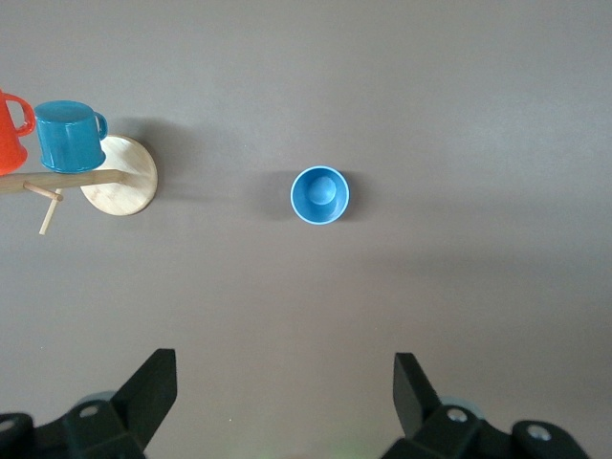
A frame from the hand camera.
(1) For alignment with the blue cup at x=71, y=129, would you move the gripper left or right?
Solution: left
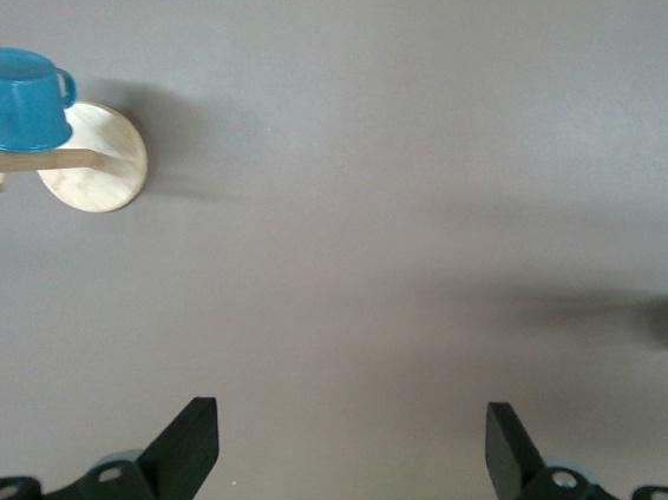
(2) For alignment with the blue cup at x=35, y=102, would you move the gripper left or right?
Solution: left
